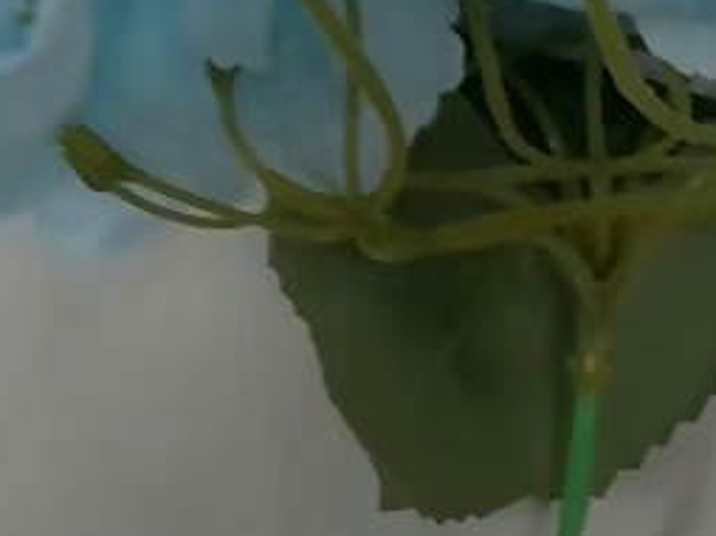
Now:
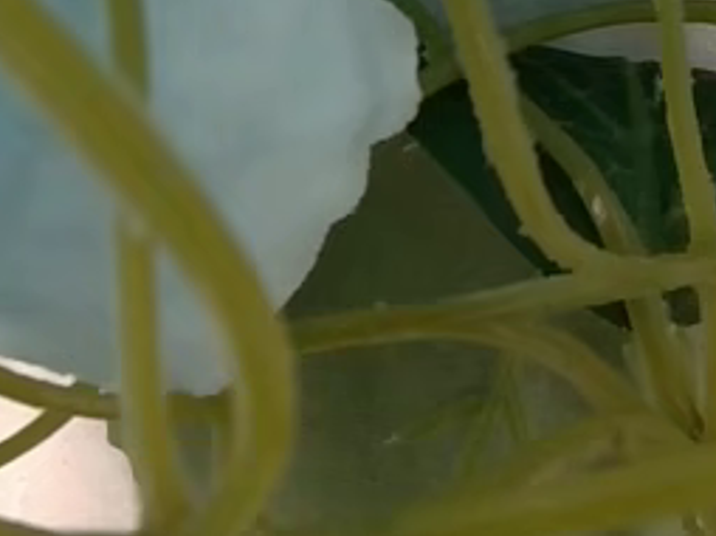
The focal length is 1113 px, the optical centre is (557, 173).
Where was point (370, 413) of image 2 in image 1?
[426, 261]
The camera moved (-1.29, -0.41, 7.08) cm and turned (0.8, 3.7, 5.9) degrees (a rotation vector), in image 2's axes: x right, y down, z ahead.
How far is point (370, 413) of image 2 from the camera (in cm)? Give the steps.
In image 1: (426, 261)
Lens distortion: small
With the camera's turn undone = (426, 261) rotated by (-0.8, -3.7, -5.9) degrees = (363, 294)
Disparity in y = 294 - 413 = -119 px
Pixels from centre = 294 - 173 = 121 px
Depth = (focal length * move down - pixels from centre * move ahead) / disparity = (1113 * (-0.41) - 121 * 7.08) / (-119) = (-456.33 - 856.68) / (-119) = -1313.01 / (-119) = 11.0 cm
